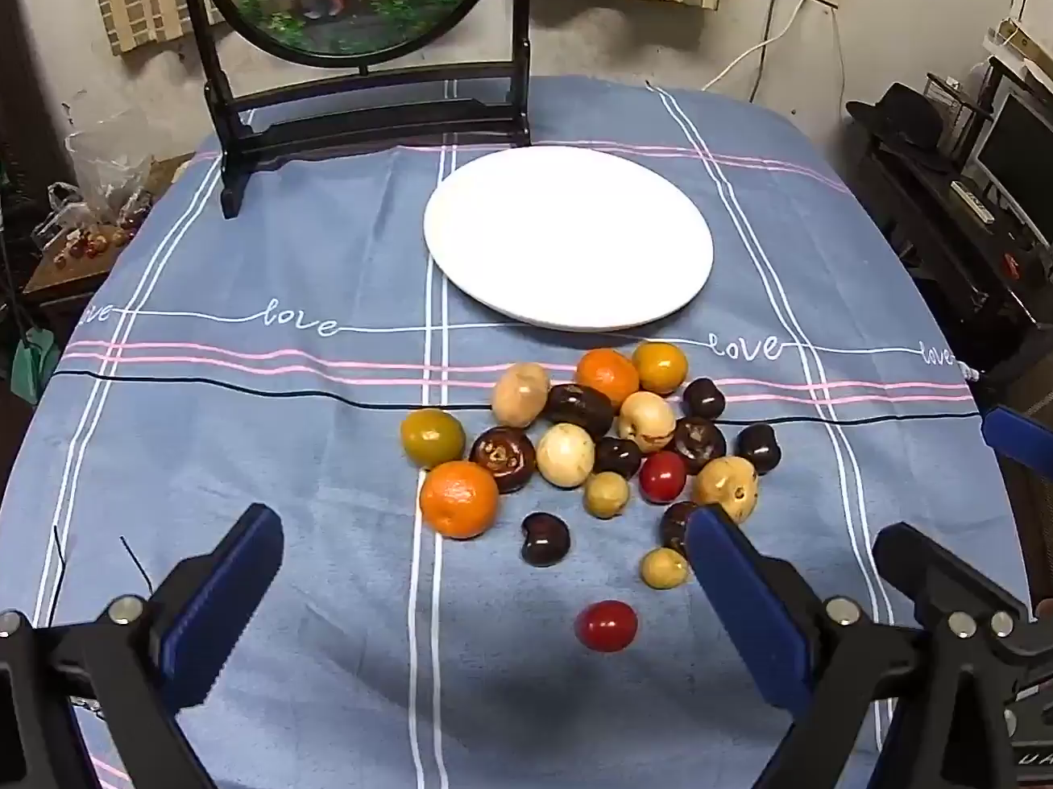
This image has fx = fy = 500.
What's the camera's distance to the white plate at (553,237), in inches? about 17.4 in
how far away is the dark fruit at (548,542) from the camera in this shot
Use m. about 0.270 m
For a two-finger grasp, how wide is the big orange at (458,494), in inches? about 1.7 in
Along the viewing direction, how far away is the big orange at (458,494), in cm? about 26.9 cm
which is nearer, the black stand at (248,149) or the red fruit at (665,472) the red fruit
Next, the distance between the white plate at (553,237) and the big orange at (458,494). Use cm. about 26.8 cm
